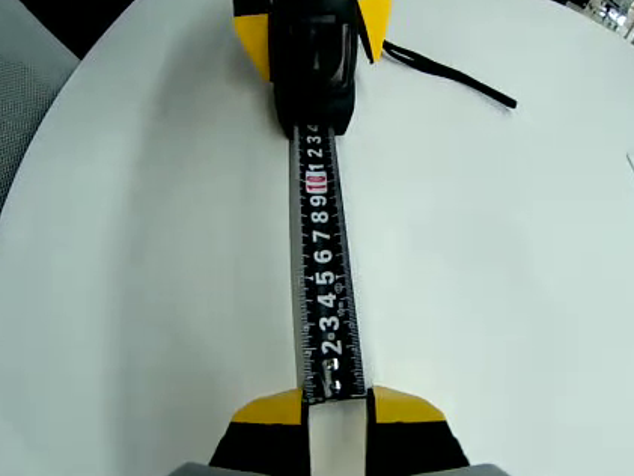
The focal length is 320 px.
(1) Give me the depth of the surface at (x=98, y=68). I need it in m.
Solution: About 0.235 m
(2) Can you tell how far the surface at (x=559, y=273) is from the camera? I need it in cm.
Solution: About 14.5 cm
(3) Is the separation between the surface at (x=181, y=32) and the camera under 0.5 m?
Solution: Yes
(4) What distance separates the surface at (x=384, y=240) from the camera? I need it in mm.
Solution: About 154 mm
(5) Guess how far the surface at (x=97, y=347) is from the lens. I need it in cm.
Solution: About 13.0 cm
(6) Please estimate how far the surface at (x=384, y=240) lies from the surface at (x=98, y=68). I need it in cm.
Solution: About 32.3 cm
